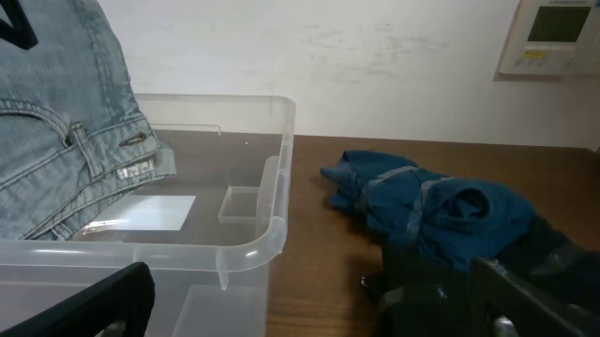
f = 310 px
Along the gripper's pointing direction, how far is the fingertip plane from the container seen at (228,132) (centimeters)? Approximately 31.1 cm.
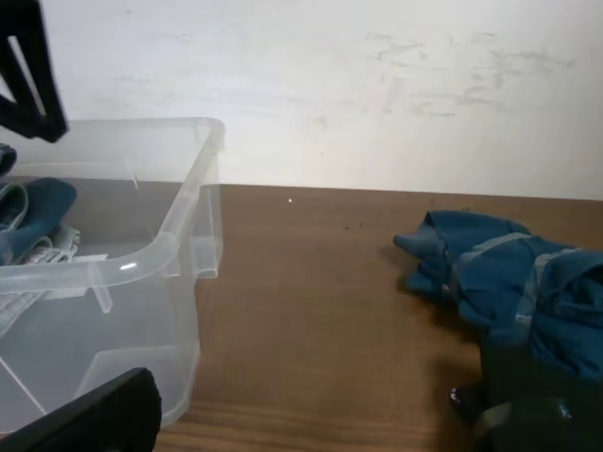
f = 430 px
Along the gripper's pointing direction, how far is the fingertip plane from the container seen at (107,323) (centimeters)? Approximately 10.7 cm.
